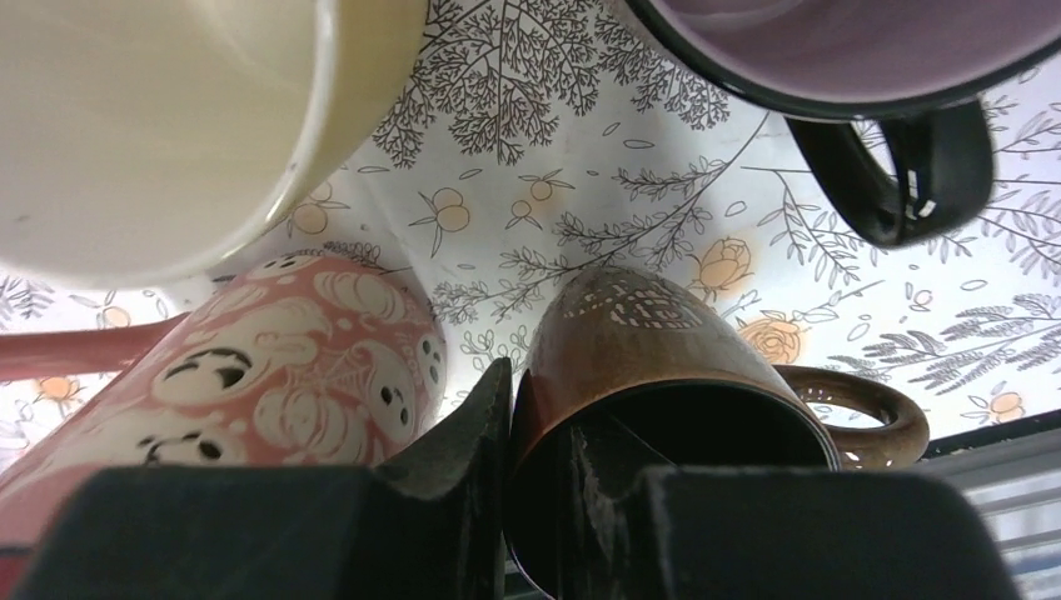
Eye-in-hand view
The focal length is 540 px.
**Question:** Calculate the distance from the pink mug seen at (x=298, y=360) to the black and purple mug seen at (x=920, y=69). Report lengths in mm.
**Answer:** Approx. 138 mm

